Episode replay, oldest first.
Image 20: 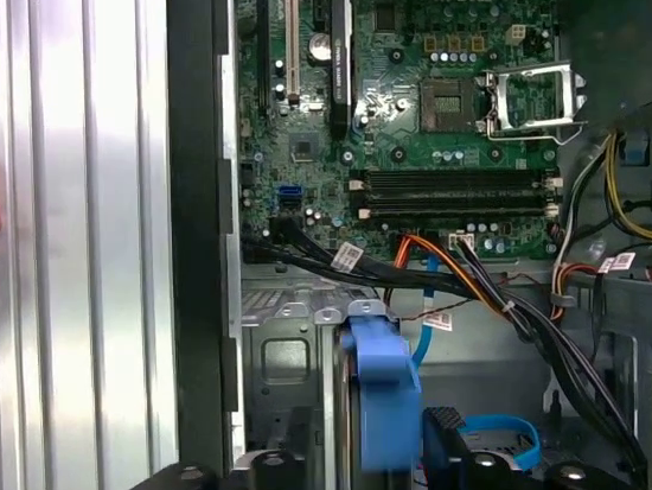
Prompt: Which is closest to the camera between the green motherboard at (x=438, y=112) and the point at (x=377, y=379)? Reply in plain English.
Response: Between the green motherboard at (x=438, y=112) and the point at (x=377, y=379), the one more in the foreground is the point at (x=377, y=379).

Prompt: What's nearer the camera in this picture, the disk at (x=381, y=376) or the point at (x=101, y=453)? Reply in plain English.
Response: Measured from the camera, the closer of the disk at (x=381, y=376) and the point at (x=101, y=453) is the disk at (x=381, y=376).

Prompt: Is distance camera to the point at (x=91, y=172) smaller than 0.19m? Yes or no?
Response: no

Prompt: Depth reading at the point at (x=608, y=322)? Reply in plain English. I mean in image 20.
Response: The estimated depth of the point at (x=608, y=322) from the camera is 0.302m.

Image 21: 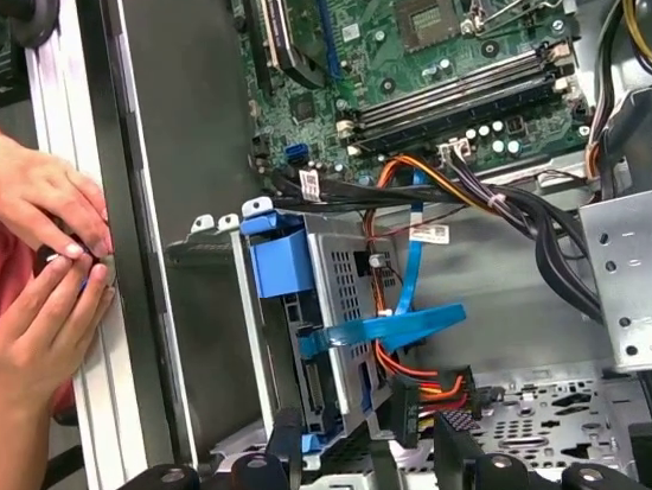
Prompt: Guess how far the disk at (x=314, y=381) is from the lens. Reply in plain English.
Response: Seen from the camera, the disk at (x=314, y=381) lies at a depth of 0.226m.

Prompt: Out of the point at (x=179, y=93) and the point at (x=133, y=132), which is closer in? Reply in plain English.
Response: Between the point at (x=179, y=93) and the point at (x=133, y=132), the one closer to the camera is the point at (x=133, y=132).

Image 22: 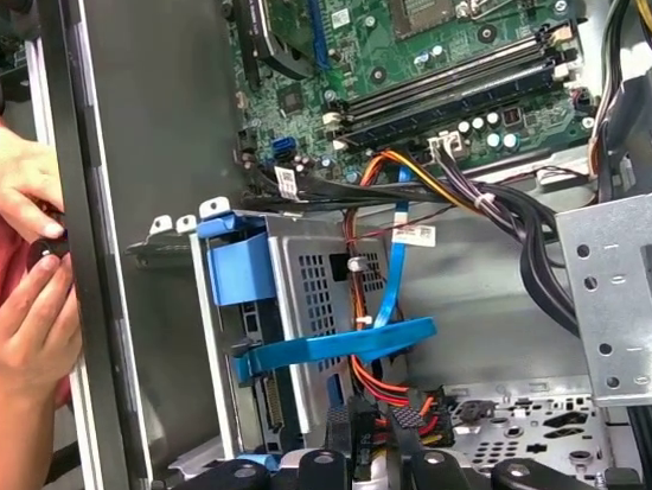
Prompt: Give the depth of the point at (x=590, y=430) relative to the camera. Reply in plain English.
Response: The distance between the camera and the point at (x=590, y=430) comes out to 0.226m.

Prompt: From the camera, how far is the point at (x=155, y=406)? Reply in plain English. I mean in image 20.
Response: Relative to the camera, the point at (x=155, y=406) sits at a depth of 0.368m.

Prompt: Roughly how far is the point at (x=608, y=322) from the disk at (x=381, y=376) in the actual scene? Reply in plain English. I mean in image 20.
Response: The estimated distance from the disk at (x=381, y=376) to the point at (x=608, y=322) is 0.230m.

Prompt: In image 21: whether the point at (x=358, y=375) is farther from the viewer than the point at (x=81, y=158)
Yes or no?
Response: no

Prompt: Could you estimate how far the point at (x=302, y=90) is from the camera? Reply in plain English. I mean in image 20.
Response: The point at (x=302, y=90) lies at roughly 0.351m from the camera.

